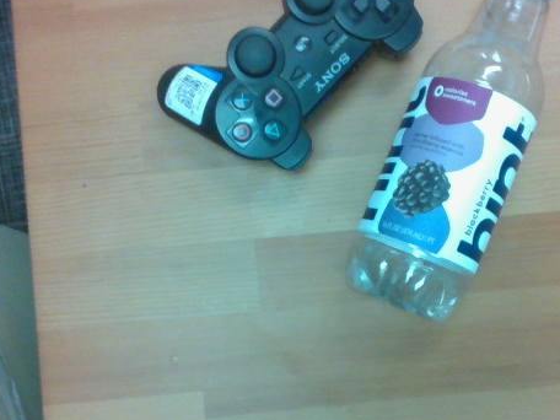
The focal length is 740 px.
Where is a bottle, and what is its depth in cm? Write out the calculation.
Pixel: (468, 123)
Endpoints: (405, 115), (520, 161)
Apparent size = sqrt((520 - 405)^2 + (161 - 115)^2) = 124 px
Actual size: about 6.2 cm
Depth = focal length * actual size / apparent size = 740 * 6.2 / 124 = 37.0 cm
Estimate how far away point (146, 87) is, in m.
0.43
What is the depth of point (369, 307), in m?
0.42
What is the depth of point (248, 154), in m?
0.39
